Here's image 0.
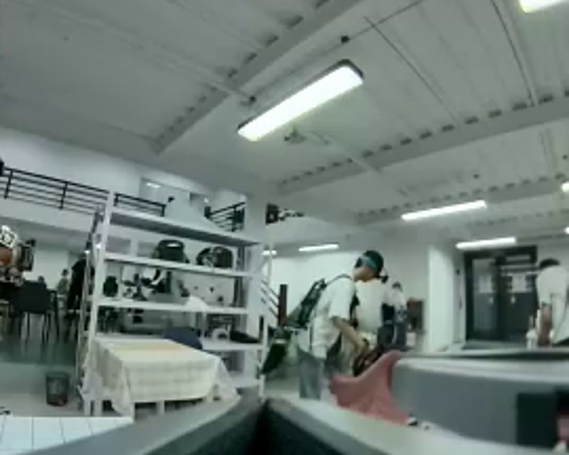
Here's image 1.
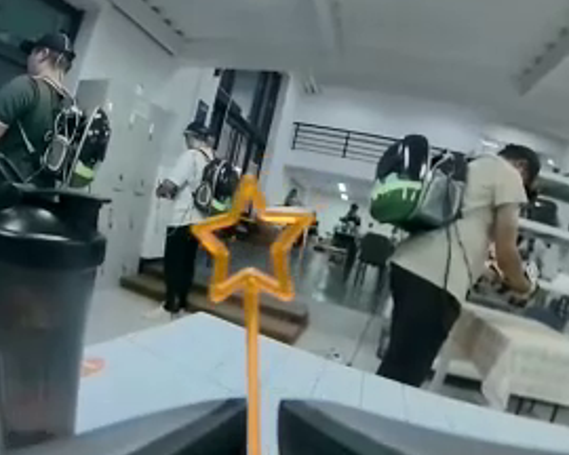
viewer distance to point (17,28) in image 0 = 1.71 m
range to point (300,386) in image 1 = 0.43 m
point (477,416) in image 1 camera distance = 0.42 m
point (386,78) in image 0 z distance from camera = 2.50 m
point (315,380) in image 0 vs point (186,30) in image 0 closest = point (186,30) in image 0
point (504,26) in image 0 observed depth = 1.77 m
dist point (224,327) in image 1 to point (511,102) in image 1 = 3.59 m
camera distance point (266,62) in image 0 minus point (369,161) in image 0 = -1.62 m
